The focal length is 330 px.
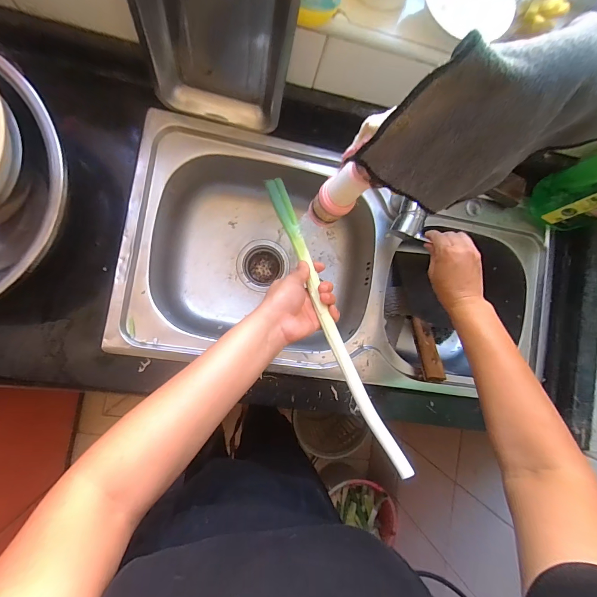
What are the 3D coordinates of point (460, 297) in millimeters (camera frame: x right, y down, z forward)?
(219, -1, 451)

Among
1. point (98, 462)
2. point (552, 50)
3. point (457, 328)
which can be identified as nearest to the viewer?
point (552, 50)

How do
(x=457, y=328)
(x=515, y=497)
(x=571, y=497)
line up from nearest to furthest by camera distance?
(x=571, y=497) → (x=515, y=497) → (x=457, y=328)

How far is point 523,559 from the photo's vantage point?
284 millimetres

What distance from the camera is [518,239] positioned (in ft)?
2.147

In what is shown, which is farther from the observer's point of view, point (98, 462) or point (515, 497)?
point (515, 497)

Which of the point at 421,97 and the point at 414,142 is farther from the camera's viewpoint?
the point at 414,142

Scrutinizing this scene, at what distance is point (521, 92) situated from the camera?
7.79 inches

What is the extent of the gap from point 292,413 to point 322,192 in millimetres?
882

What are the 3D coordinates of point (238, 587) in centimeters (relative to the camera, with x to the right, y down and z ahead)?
(-3.6, 17.3, 19.9)

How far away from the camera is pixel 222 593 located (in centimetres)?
19.5

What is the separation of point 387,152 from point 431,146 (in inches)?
1.17

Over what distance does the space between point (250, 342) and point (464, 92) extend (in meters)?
0.275

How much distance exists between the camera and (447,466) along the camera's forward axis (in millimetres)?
899

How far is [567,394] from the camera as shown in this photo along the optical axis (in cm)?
60.0

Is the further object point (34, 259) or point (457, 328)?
point (457, 328)

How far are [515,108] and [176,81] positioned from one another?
47.9cm

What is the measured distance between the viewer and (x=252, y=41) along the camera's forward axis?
17.43 inches

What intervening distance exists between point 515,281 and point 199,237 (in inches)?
24.78

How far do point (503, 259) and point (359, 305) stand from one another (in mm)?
322

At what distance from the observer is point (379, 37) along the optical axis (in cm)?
40.3

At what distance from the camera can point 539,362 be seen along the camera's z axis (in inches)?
24.27

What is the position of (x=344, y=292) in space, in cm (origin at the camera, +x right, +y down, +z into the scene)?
(9.7, -1.3, 69.8)
